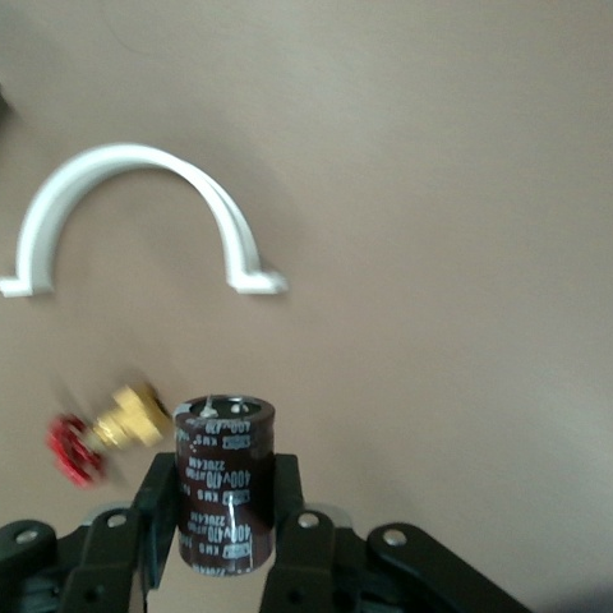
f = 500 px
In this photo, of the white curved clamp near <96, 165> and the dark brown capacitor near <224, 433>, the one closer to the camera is the dark brown capacitor.
